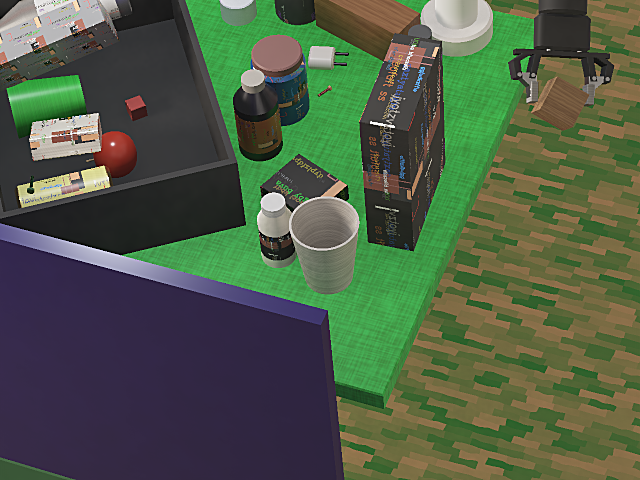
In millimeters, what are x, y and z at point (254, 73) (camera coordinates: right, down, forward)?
(-83, -211, 2745)

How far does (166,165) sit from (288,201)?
188mm

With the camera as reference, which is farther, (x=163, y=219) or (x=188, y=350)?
(x=163, y=219)

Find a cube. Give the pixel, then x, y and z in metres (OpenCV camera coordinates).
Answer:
[136,108], at (-0.242, -0.174, 2.860)

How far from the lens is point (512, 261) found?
11.734 ft

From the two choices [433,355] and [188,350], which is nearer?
[188,350]

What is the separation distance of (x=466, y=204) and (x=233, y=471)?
49.9cm

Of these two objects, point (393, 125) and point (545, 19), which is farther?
point (393, 125)

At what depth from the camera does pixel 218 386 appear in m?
2.356

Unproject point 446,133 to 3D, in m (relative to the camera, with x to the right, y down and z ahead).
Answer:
(0.165, -0.139, 2.830)

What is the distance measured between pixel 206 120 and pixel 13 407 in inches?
20.20

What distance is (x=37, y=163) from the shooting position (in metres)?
2.837

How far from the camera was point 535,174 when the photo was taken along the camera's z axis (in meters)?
3.694

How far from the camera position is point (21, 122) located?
9.250 ft

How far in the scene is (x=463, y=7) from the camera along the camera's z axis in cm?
287.2

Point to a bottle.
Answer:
(275,232)

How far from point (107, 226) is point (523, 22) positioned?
66.4 cm

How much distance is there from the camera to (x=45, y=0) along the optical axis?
282.3 centimetres

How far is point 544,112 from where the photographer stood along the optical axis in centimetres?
232.5
